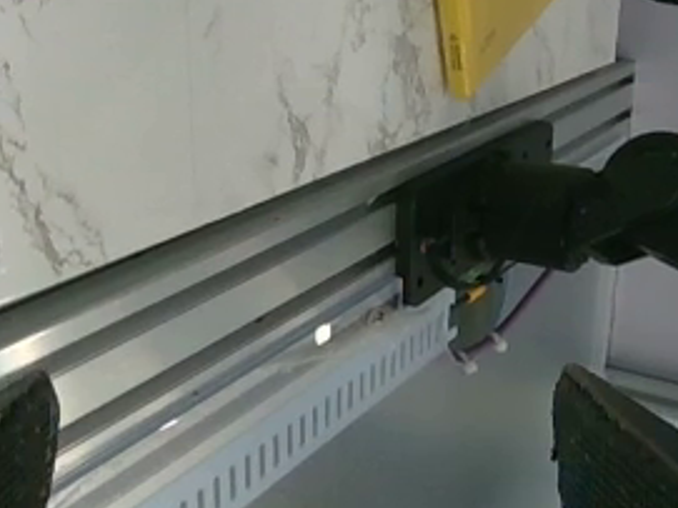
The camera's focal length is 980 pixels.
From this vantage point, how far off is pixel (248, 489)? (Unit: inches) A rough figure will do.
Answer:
18 inches.
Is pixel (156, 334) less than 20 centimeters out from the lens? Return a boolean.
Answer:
False
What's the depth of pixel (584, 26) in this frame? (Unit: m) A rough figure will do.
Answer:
0.71 meters.
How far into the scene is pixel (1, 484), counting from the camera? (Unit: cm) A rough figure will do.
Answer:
12 centimeters.
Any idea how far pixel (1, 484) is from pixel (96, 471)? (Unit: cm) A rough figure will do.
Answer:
25 centimeters.
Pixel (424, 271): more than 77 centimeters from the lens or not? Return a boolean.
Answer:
False
